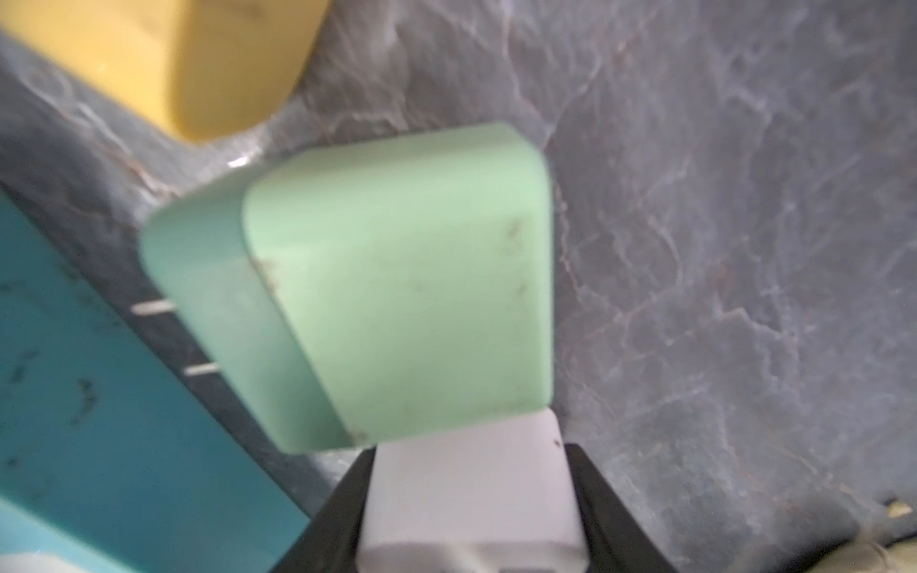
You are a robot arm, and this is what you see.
Prompt: The green adapter seen at (396, 297): offset from the fingertips, in the hand frame?
Response: The green adapter seen at (396, 297) is 1cm left, 7cm up and 3cm back.

